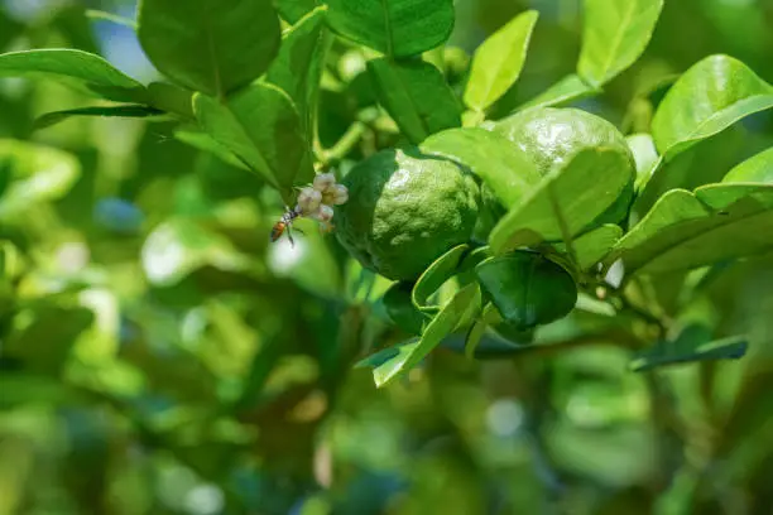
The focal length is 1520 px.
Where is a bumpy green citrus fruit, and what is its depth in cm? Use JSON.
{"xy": [406, 211], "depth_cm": 54.3}
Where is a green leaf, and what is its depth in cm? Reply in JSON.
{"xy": [565, 200], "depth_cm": 49.2}
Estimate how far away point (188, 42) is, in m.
0.510
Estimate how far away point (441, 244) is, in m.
0.545
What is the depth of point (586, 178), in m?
0.487
